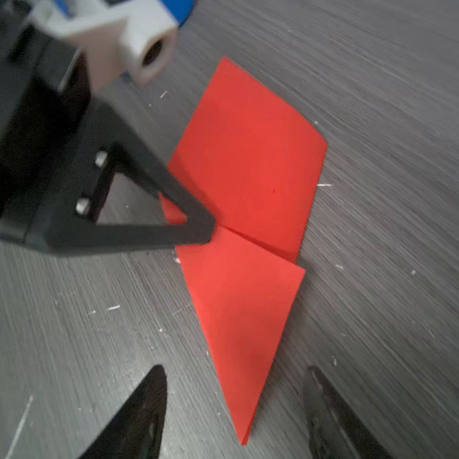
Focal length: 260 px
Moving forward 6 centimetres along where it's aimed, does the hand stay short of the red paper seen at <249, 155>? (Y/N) Y
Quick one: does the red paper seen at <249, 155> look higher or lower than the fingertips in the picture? higher
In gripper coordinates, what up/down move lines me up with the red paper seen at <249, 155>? up 5.1 centimetres
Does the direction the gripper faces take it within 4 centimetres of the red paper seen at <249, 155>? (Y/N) N
